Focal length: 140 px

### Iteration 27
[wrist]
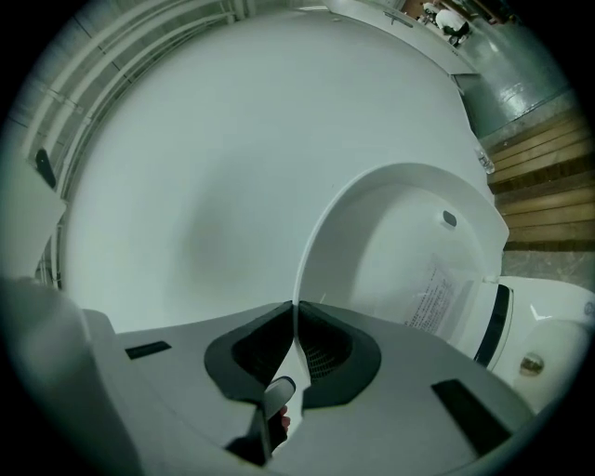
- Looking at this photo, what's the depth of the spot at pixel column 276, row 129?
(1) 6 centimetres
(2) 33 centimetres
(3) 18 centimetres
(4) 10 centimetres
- 2

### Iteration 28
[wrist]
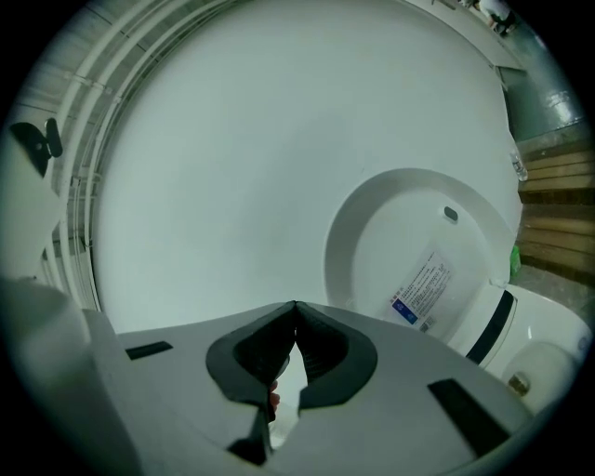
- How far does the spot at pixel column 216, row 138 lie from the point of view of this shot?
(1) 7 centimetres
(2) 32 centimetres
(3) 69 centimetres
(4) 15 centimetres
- 2
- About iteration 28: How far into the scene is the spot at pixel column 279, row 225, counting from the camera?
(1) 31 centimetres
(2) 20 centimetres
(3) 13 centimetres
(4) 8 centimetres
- 1
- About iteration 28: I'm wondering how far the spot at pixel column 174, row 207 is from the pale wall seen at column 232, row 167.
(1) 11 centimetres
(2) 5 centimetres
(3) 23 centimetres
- 3
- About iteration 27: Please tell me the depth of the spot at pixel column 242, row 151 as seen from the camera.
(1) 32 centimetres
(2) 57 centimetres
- 1
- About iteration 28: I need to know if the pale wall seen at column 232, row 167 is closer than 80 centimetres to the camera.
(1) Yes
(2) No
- 1
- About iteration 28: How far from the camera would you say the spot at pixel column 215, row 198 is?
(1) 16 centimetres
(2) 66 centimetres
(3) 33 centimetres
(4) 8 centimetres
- 3
